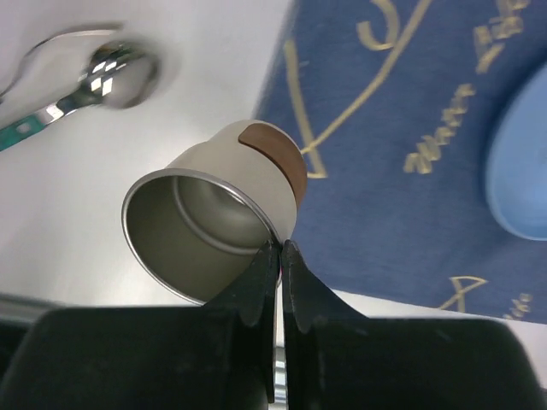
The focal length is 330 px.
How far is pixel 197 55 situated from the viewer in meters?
0.236

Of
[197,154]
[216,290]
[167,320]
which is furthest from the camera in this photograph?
[216,290]

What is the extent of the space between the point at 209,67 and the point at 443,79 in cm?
18.7

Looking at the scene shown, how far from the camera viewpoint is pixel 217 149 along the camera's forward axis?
0.143 m

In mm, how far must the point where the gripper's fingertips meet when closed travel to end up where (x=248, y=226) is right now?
37

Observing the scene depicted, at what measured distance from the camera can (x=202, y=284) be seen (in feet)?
0.540

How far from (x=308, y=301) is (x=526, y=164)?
1.109ft

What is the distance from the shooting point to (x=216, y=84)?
24.7cm

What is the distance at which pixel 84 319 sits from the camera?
0.034 m

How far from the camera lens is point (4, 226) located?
0.273 meters

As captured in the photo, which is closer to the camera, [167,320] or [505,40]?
[167,320]

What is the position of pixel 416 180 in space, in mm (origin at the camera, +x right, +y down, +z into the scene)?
(129, -23, 310)

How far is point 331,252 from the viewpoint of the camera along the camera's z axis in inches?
13.08

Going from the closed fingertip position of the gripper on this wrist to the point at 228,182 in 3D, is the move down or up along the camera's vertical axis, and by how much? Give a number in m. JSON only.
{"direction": "up", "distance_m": 0.028}

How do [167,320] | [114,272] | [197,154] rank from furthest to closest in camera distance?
[114,272]
[197,154]
[167,320]

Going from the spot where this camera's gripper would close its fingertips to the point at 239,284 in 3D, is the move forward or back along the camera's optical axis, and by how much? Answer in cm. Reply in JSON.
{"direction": "back", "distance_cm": 5.5}

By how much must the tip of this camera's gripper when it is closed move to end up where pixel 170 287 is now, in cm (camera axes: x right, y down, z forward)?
(-5.2, 2.0, 0.9)

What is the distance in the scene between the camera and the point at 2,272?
0.292m

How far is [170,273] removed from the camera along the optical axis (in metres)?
0.161

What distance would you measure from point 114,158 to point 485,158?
0.323 meters

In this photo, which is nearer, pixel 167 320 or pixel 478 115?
pixel 167 320

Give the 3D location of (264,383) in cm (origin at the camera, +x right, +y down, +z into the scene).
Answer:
(-0.3, 3.7, 6.8)

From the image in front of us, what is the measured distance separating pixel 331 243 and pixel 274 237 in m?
0.202

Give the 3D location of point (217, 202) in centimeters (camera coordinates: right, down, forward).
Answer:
(-3.3, -0.2, 18.1)

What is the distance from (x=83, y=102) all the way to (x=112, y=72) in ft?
0.109

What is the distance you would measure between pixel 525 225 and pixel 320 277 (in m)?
0.214

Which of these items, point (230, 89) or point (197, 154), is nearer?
point (197, 154)
